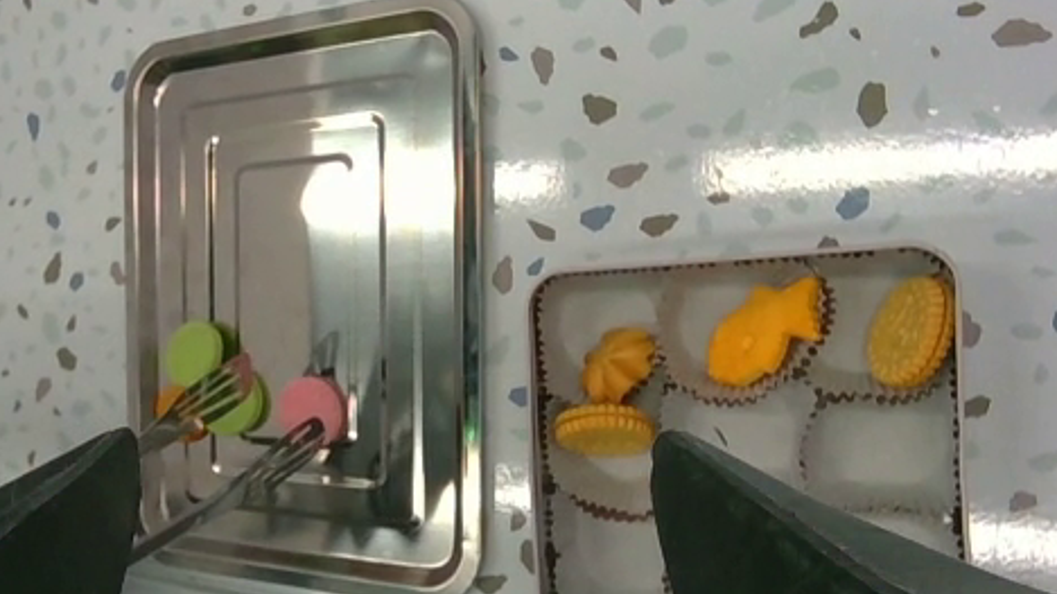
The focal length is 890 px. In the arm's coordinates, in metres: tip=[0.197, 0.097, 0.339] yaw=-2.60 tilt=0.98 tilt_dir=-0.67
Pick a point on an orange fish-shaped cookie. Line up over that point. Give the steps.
Orange fish-shaped cookie: pixel (753, 337)
Where the gripper would land: (703, 387)
Offset right in the image ≈ 0.022 m
Offset up in the image ≈ 0.024 m
Image right, in the arm's axes = (cos(yaw), sin(yaw)) = (cos(-2.60), sin(-2.60)) = (-0.857, -0.516)
Image up, in the arm's axes = (-sin(yaw), cos(yaw)) = (0.516, -0.857)
Move = offset right × image right + offset up × image up = 0.022 × (-0.857, -0.516) + 0.024 × (0.516, -0.857) = (-0.006, -0.032) m
Goal = tip + move = (0.197, 0.097) + (-0.006, -0.032) = (0.191, 0.065) m
Distance to move = √((-0.006)² + (-0.032)²) = 0.033 m
Lined up before moving (within 0.02 m)? 0.033 ≥ 0.02, so no
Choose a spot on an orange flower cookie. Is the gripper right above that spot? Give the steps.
Orange flower cookie: pixel (617, 367)
Where the gripper would land: (703, 387)
Offset right in the image ≈ -0.038 m
Offset up in the image ≈ 0.010 m
Image right, in the arm's axes = (cos(yaw), sin(yaw)) = (cos(-2.60), sin(-2.60)) = (-0.857, -0.516)
Image up, in the arm's axes = (-sin(yaw), cos(yaw)) = (0.516, -0.857)
Move = offset right × image right + offset up × image up = -0.038 × (-0.857, -0.516) + 0.010 × (0.516, -0.857) = (0.038, 0.011) m
Goal = tip + move = (0.197, 0.097) + (0.038, 0.011) = (0.235, 0.108) m
Distance to move = √(0.038² + 0.011²) = 0.040 m
Lined up (within 0.02 m)? 0.040 ≥ 0.02, so no
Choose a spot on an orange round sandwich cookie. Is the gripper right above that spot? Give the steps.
Orange round sandwich cookie: pixel (913, 326)
Where the gripper would land: (703, 387)
Offset right in the image ≈ 0.086 m
Offset up in the image ≈ 0.027 m
Image right, in the arm's axes = (cos(yaw), sin(yaw)) = (cos(-2.60), sin(-2.60)) = (-0.857, -0.516)
Image up, in the arm's axes = (-sin(yaw), cos(yaw)) = (0.516, -0.857)
Move = offset right × image right + offset up × image up = 0.086 × (-0.857, -0.516) + 0.027 × (0.516, -0.857) = (-0.060, -0.068) m
Goal = tip + move = (0.197, 0.097) + (-0.060, -0.068) = (0.137, 0.029) m
Distance to move = √((-0.060)² + (-0.068)²) = 0.091 m
Lined up (within 0.02 m)? 0.091 ≥ 0.02, so no
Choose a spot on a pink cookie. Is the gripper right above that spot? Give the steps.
Pink cookie: pixel (310, 398)
Where the gripper would land: (703, 387)
Offset right in the image ≈ -0.234 m
Offset up in the image ≈ -0.010 m
Image right, in the arm's axes = (cos(yaw), sin(yaw)) = (cos(-2.60), sin(-2.60)) = (-0.857, -0.516)
Image up, in the arm's axes = (-sin(yaw), cos(yaw)) = (0.516, -0.857)
Move = offset right × image right + offset up × image up = -0.234 × (-0.857, -0.516) + (-0.010) × (0.516, -0.857) = (0.195, 0.129) m
Goal = tip + move = (0.197, 0.097) + (0.195, 0.129) = (0.392, 0.226) m
Distance to move = √(0.195² + 0.129²) = 0.234 m
Lined up (within 0.02 m)? 0.234 ≥ 0.02, so no
